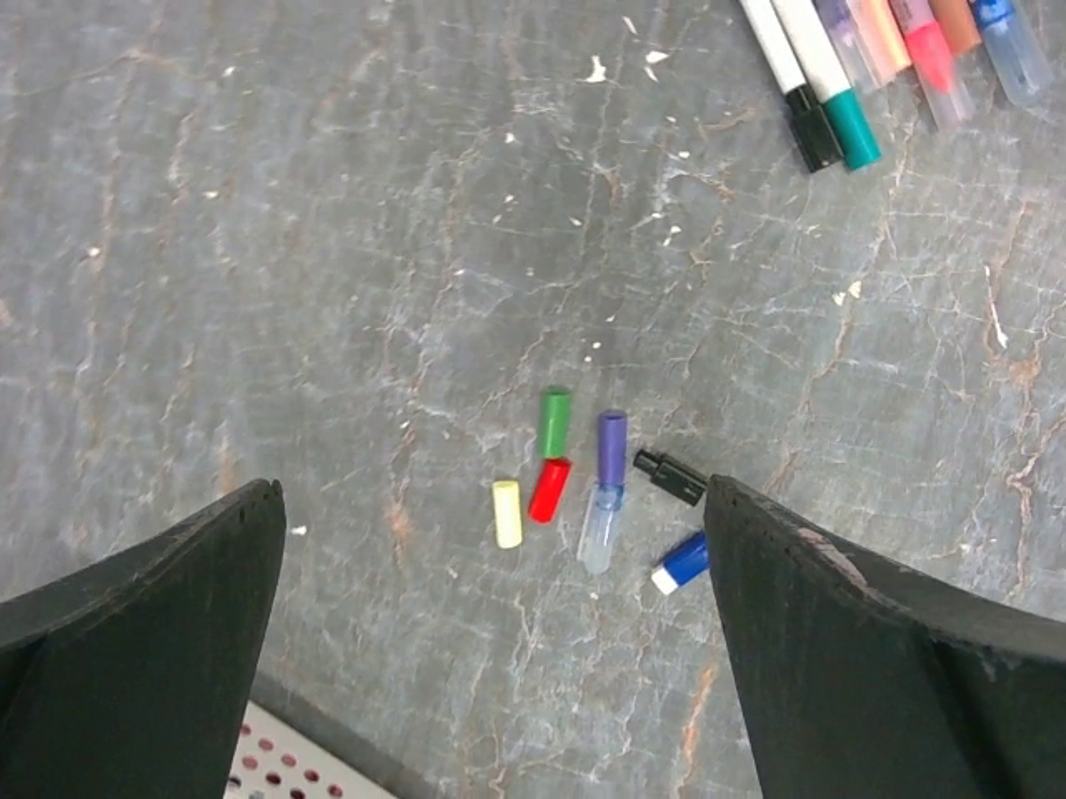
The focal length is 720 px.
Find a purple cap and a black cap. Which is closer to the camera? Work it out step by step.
Purple cap: pixel (610, 420), depth ≈ 32.3 cm
Black cap: pixel (815, 140), depth ≈ 28.6 cm
Depths: 28.6 < 32.3
Closer to the camera: black cap
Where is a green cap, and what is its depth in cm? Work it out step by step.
Position in the image: (845, 109)
Endpoints: (836, 96), (867, 166)
Size in the image = √((867 − 836)² + (166 − 96)²) = 77 px
Real size ≈ 3.0 cm
Distance from the camera = focal length × real size ÷ size in the image = 720 × 3.0 ÷ 77 = 28.1 cm
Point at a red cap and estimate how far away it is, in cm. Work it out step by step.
Position in the image: (555, 466)
Endpoints: (537, 522), (559, 459)
Size in the image = √((559 − 537)² + (522 − 459)²) = 67 px
Real size ≈ 3.2 cm
Distance from the camera = focal length × real size ÷ size in the image = 720 × 3.2 ÷ 67 = 34.4 cm
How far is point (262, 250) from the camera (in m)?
0.360
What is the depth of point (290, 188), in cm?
35.1
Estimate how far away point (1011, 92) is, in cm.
27.1
